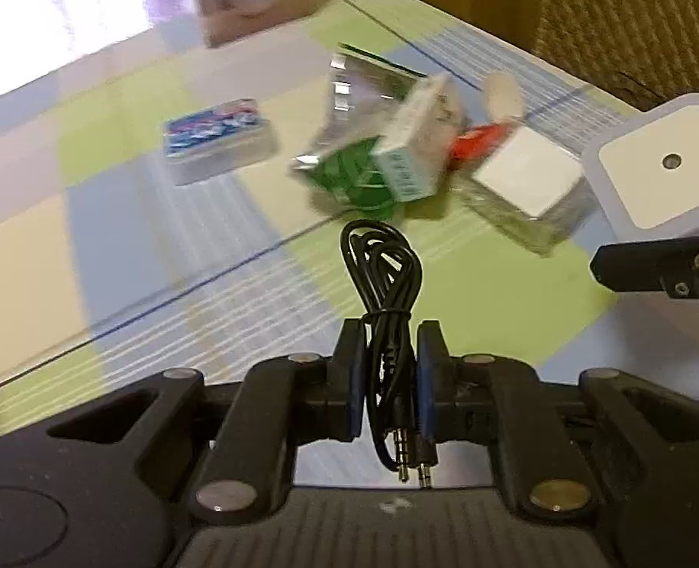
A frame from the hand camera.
**Question:** What's the depth of the spot at pixel (545, 173) in this frame, in centimeters?
**Answer:** 33.9 centimetres

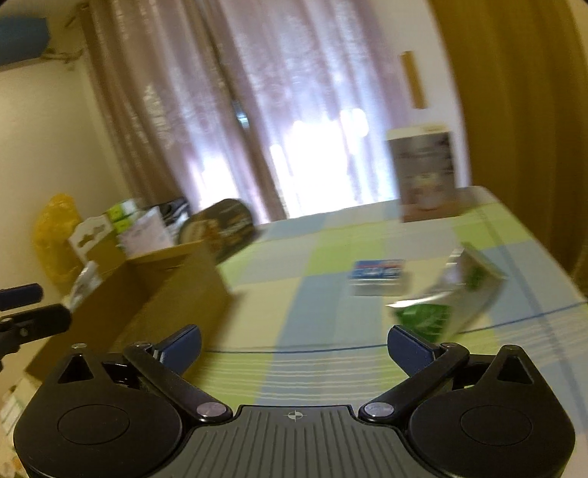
**Question:** What's the depth of the spot at pixel (357, 164) in this frame, in centimeters?
**Answer:** 147.6 centimetres

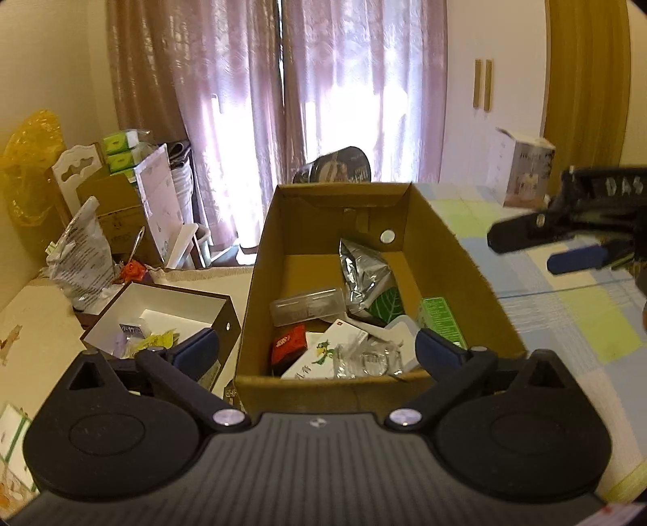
**Question:** What's the depth of the spot at pixel (473, 391) in this frame, in centimeters?
**Answer:** 7.2 centimetres

